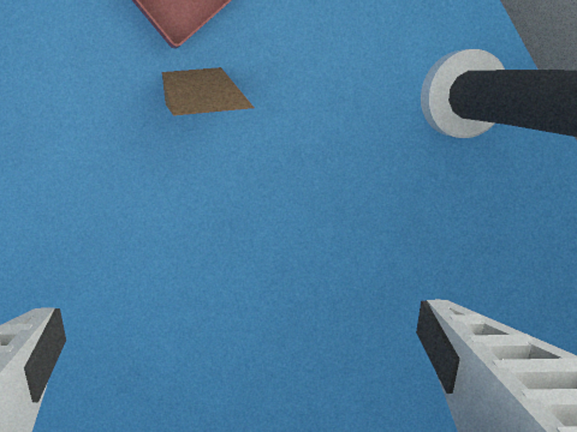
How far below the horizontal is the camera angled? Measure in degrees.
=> 69 degrees
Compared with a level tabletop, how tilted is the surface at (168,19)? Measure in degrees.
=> 0 degrees
